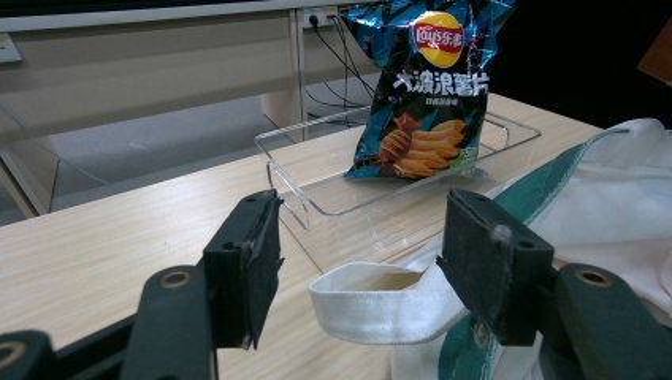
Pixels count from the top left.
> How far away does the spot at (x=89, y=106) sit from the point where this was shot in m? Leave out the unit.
1.25
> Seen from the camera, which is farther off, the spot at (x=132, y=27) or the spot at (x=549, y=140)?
spot at (x=132, y=27)
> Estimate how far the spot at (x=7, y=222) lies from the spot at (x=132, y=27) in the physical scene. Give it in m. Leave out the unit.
0.89
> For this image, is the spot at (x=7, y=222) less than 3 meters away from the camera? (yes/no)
Yes
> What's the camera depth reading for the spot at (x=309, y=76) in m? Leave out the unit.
1.65
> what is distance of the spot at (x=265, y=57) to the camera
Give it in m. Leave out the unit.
1.51
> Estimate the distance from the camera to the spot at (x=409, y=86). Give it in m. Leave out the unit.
0.33
